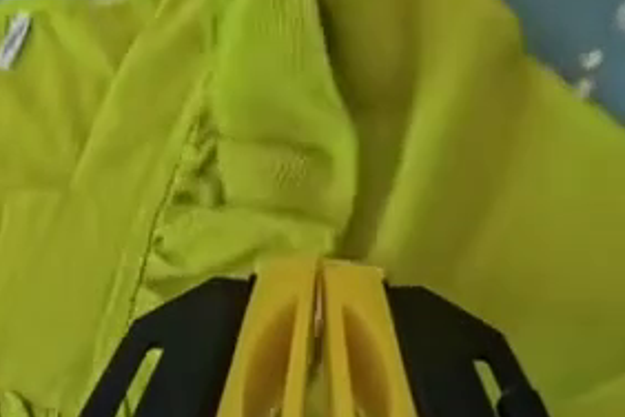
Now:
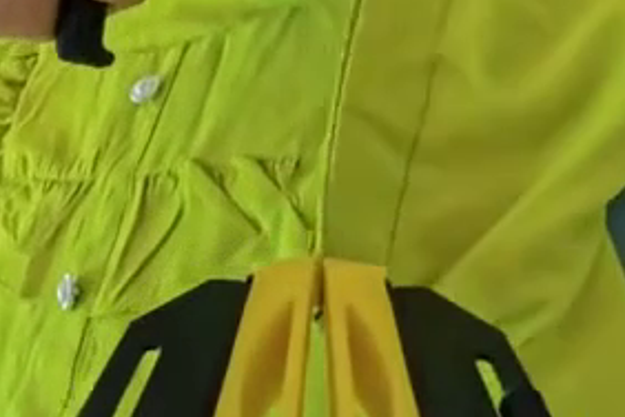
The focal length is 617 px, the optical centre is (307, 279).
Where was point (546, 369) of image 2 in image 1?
out of view
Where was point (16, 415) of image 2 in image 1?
out of view
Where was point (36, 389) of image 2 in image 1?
out of view
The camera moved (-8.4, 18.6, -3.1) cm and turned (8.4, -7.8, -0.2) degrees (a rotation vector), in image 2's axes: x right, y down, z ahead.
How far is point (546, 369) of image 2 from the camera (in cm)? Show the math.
Match in image 1: out of view, so can't triangulate
Depth by eye: about 22.8 cm
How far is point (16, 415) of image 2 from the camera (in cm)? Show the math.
Match in image 1: out of view, so can't triangulate
Depth by eye: about 41.0 cm
